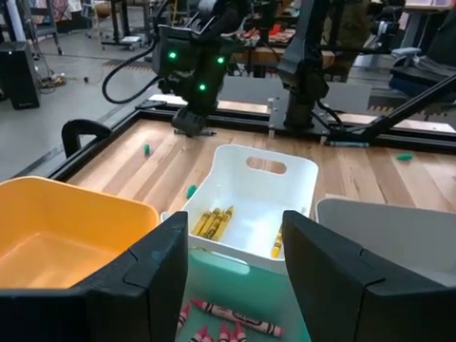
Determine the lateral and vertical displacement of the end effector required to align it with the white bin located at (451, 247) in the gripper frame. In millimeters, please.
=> Right by 251 millimeters, down by 133 millimeters.
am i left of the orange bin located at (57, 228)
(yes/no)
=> No.
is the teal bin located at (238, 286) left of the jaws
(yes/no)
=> No.
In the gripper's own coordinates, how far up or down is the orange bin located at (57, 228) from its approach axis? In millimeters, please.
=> Down by 140 millimeters.
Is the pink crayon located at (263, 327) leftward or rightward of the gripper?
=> Right.
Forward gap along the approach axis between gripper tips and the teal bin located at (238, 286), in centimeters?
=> 14.3 centimeters.
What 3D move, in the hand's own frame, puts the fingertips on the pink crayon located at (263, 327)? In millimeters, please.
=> Right by 41 millimeters, down by 183 millimeters, forward by 129 millimeters.
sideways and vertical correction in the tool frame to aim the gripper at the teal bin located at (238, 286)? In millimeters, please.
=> Right by 17 millimeters, down by 146 millimeters.
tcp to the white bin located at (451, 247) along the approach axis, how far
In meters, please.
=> 0.187 meters.
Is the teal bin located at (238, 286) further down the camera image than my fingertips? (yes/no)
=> Yes.
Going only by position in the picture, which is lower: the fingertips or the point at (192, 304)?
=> The point at (192, 304).
